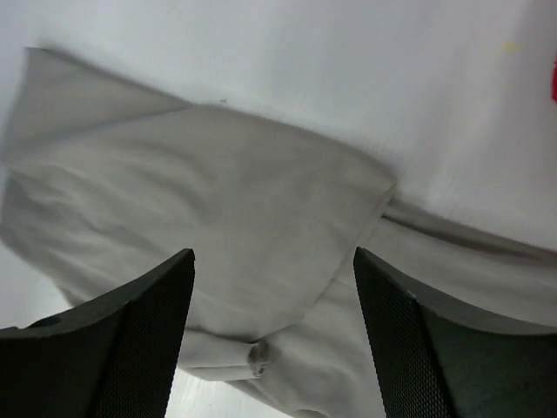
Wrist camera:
Where along the depth axis is the surface at (524, 380), counting from the camera? (Unit: centimeters)
Answer: Roughly 5 cm.
Not the pixel distance, the real one: how far is the surface at (344, 157) from the surface at (16, 247)? (Unit: centimeters)
Answer: I'd say 34 cm.
Is the surface at (16, 247) set back farther from the camera than the surface at (473, 47)? Answer yes or no.
Answer: yes
What distance separates the surface at (549, 172) from the camera? (Unit: centimeters)
Answer: It's roughly 20 cm from the lens.
From this vantage point, how far off is the surface at (528, 182)? (Unit: centimeters)
Answer: That's 20 cm.
Compute the depth of the surface at (200, 283) in camera coordinates. (Unit: centimeters)
Answer: Maybe 28 cm.
From the viewpoint of this shot, is the surface at (344, 157) under 10 cm away? Answer yes or no.
Answer: no
Estimate how far the surface at (200, 283) lies from the surface at (473, 47) in the physical scene. (Unit: centimeters)
Answer: roughly 25 cm
